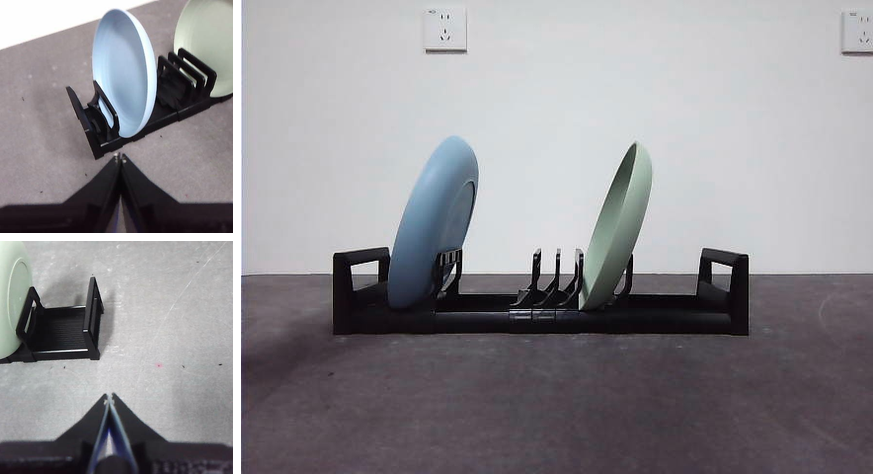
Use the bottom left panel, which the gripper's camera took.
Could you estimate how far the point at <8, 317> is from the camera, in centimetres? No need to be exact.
Around 29 cm.
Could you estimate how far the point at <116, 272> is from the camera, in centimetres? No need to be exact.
Around 49 cm.
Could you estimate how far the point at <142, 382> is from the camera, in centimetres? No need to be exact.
Around 34 cm.
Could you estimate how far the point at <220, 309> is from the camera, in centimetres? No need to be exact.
Around 39 cm.
